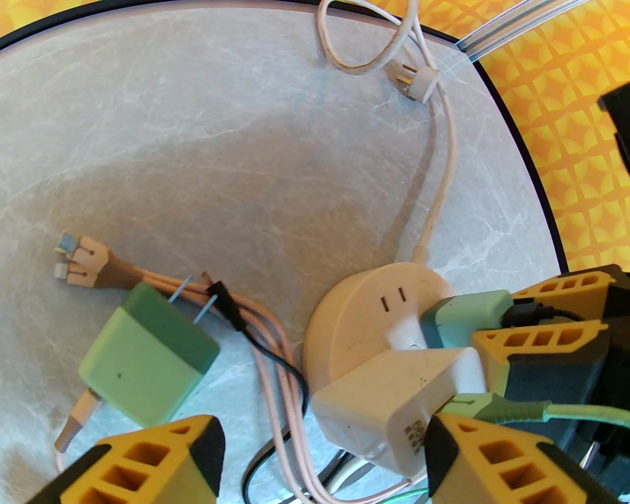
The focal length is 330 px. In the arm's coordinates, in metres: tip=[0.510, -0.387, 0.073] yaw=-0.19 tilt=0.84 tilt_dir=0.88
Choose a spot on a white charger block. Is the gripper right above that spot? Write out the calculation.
White charger block: pixel (375, 412)
Where the gripper would land: (236, 391)
Gap right in the image ≈ 0.023 m
Gap up in the image ≈ -0.001 m
Image right, in the arm's axes = (cos(yaw), sin(yaw)) = (cos(-0.19), sin(-0.19)) = (0.982, -0.189)
Image up, in the arm's axes = (-sin(yaw), cos(yaw)) = (0.189, 0.982)
Move = gap right * image right + gap up * image up = 0.023 * (0.982, -0.189) + (-0.001) * (0.189, 0.982) = (0.022, -0.005) m
Goal = tip + move = (0.510, -0.387) + (0.022, -0.005) = (0.532, -0.392) m
Length of the move = sqrt(0.022^2 + (-0.005)^2) = 0.023 m
Lined up (within 0.02 m)? 0.023 >= 0.02, so no
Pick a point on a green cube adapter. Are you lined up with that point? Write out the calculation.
Green cube adapter: pixel (149, 356)
Where the gripper would land: (236, 391)
Gap right in the image ≈ -0.042 m
Gap up in the image ≈ 0.015 m
Image right, in the arm's axes = (cos(yaw), sin(yaw)) = (cos(-0.19), sin(-0.19)) = (0.982, -0.189)
Image up, in the arm's axes = (-sin(yaw), cos(yaw)) = (0.189, 0.982)
Move = gap right * image right + gap up * image up = -0.042 * (0.982, -0.189) + 0.015 * (0.189, 0.982) = (-0.038, 0.023) m
Goal = tip + move = (0.510, -0.387) + (-0.038, 0.023) = (0.472, -0.364) m
Length of the move = sqrt((-0.038)^2 + 0.023^2) = 0.044 m
Lined up (within 0.02 m)? 0.044 >= 0.02, so no
